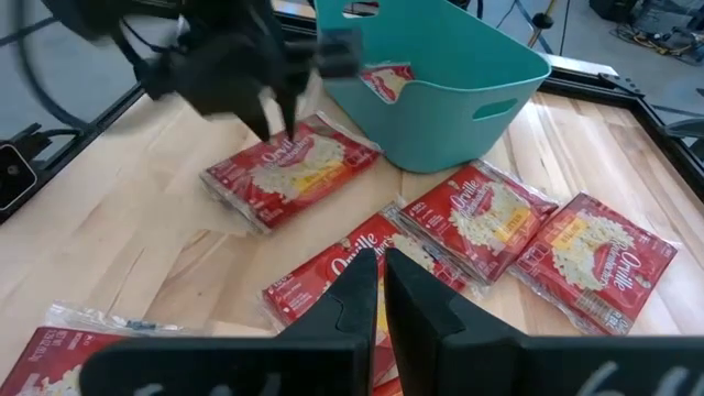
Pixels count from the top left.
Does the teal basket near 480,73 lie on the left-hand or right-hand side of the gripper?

Hmm, right.

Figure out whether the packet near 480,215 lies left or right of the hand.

Right.

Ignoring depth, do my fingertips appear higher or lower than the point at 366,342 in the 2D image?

In the 2D image, the fingertips appear higher than the point at 366,342.

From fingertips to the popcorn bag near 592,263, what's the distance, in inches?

I estimate 12.3 in.

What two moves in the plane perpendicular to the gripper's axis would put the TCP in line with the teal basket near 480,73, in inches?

It's 6.4 in right and 2.0 in up.

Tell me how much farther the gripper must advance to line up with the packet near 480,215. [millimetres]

Roughly 233 mm ahead of the tips.

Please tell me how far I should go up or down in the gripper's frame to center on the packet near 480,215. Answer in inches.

Shift 3.2 in down.

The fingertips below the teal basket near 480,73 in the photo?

Yes.

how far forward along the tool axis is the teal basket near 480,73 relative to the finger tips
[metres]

The teal basket near 480,73 is 0.403 m ahead.

